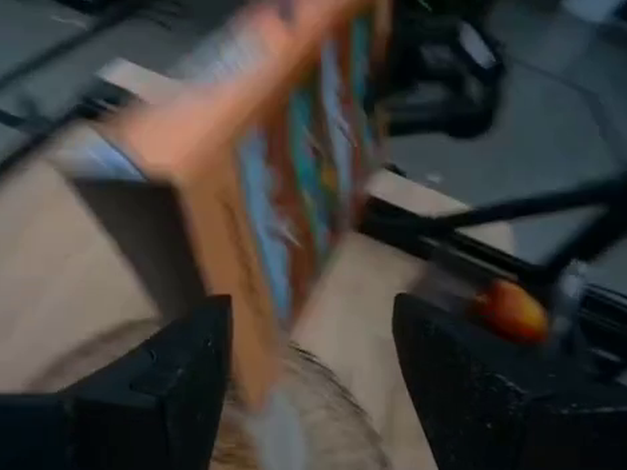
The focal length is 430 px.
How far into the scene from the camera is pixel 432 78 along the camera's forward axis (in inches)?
16.34

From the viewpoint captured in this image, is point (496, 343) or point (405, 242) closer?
point (496, 343)

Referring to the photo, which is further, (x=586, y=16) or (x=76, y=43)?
(x=586, y=16)

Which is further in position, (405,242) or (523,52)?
(523,52)

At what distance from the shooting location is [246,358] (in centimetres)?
23.9

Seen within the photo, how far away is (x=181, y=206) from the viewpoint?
15.9 centimetres

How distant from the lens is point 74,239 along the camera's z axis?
1.601 ft

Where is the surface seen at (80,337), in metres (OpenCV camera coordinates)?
(-0.235, 0.103, 0.417)

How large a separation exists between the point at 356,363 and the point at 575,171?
3.35 metres

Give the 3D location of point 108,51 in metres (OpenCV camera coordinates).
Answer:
(-1.153, -1.037, 2.360)

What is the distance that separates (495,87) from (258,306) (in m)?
0.34

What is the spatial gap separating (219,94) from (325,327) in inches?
15.30

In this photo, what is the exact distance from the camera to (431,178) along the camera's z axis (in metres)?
2.53

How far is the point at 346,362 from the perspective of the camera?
1.673 ft

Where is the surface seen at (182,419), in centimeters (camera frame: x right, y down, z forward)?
(-2.0, 2.9, 6.5)

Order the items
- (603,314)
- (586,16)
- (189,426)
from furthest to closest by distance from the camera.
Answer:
(586,16), (603,314), (189,426)

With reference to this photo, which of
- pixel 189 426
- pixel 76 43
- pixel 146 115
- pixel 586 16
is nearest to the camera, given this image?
pixel 189 426

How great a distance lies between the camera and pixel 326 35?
0.843ft

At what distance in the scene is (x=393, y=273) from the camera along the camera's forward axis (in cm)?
63.9

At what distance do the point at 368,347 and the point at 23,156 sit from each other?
0.51m

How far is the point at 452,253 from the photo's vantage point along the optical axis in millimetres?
645

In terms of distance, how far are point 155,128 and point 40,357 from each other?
334 millimetres

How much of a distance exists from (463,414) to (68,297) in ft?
1.52
